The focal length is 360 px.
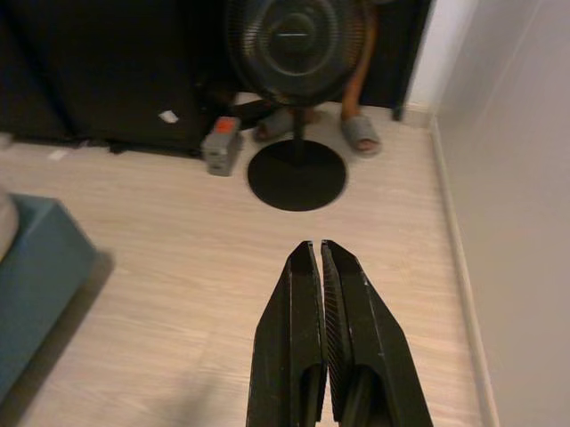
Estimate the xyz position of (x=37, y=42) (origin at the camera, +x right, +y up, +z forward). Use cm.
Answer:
(-65.1, 44.6, 95.5)

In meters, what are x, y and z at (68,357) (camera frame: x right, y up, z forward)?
(-0.480, -0.324, 0.802)

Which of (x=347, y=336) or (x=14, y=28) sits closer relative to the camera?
(x=347, y=336)

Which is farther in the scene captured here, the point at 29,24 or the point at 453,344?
the point at 29,24

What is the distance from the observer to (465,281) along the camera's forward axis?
83.4 centimetres

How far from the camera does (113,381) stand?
2.523ft

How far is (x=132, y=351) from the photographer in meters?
0.806

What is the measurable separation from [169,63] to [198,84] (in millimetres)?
93

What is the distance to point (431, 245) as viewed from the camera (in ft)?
3.208

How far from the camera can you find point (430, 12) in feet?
3.500

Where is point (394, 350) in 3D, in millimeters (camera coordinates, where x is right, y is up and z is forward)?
(21, -27, 71)

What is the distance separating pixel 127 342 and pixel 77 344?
11.5 cm

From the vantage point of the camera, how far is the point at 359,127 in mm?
1228

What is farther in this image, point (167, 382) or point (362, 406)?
point (167, 382)

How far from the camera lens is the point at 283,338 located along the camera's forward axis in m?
0.070

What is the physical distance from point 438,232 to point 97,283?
2.985 ft

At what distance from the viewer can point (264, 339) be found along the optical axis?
0.239 ft

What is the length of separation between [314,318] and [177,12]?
95.6 cm

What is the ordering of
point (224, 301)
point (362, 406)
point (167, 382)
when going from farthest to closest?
1. point (224, 301)
2. point (167, 382)
3. point (362, 406)

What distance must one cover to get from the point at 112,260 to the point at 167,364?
32.7 cm

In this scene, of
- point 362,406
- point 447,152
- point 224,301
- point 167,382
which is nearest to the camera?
point 362,406

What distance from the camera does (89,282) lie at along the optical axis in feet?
2.987

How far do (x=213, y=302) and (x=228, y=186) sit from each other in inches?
15.38
